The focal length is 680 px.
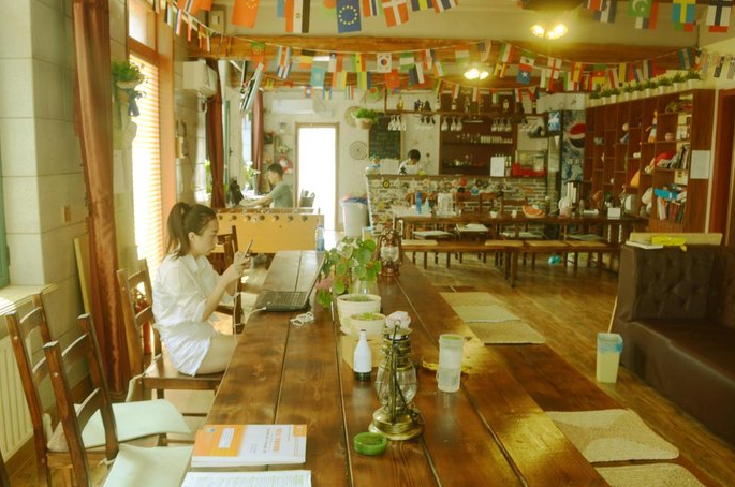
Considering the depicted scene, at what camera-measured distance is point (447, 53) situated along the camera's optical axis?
28.6 feet

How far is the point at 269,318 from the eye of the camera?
3232mm

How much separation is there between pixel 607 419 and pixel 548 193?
9.96 metres

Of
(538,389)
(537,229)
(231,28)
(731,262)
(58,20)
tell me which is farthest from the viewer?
(537,229)

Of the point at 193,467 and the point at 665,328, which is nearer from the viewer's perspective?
the point at 193,467

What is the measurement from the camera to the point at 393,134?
1487 cm

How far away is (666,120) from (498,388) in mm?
8350

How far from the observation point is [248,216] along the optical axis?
754cm

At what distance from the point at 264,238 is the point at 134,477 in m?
5.41

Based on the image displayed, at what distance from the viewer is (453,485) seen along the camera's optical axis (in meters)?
1.58

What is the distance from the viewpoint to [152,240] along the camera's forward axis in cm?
640

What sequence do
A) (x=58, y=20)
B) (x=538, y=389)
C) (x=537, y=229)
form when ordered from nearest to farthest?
(x=538, y=389) < (x=58, y=20) < (x=537, y=229)

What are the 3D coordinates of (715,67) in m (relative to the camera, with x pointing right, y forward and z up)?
(4.06, 8.08, 2.06)

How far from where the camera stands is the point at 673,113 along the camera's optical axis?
9.12m

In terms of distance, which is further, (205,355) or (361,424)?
(205,355)

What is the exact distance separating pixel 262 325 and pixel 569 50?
270 inches

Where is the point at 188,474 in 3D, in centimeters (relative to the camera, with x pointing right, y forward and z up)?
(-44, 163, -56)

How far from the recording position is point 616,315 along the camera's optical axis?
5047mm

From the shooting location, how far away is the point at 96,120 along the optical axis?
3943 mm

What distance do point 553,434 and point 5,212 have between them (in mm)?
3055

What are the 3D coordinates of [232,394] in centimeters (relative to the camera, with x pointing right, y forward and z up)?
(-44, 218, -49)

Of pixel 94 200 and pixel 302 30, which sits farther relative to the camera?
pixel 302 30

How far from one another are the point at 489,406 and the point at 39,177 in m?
2.74
